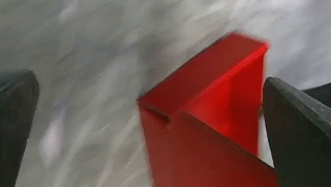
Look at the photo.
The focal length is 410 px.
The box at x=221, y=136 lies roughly 4.9 cm from the fingertips.
